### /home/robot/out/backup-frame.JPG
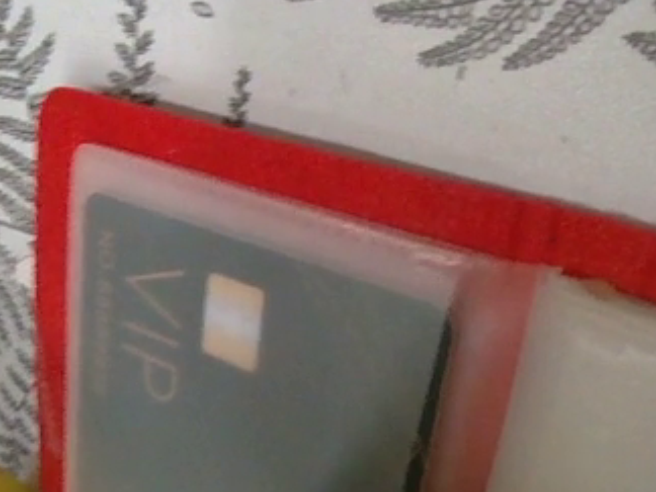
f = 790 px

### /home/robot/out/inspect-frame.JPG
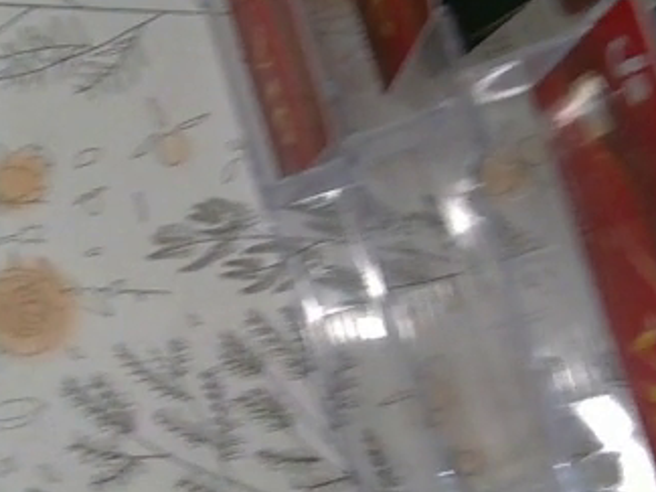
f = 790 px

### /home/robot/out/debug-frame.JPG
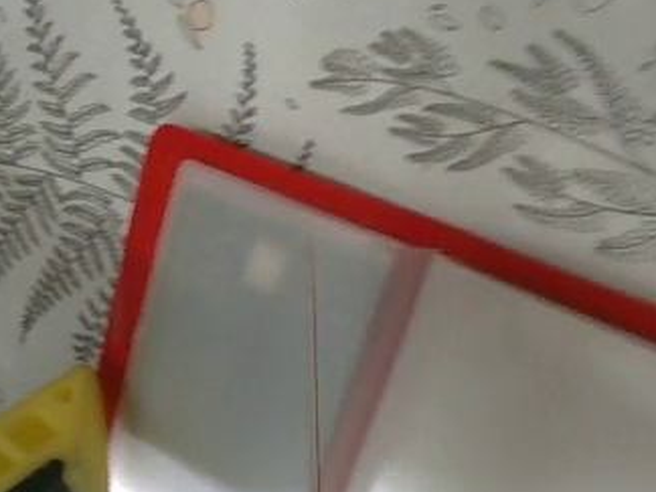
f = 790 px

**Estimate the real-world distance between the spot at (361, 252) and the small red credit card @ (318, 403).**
roughly 37 mm

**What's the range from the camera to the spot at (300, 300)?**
roughly 182 mm

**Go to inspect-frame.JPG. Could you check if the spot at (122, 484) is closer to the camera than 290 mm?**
yes

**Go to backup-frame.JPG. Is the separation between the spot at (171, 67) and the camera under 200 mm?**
yes

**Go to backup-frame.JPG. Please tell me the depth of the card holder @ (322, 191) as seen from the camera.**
roughly 90 mm

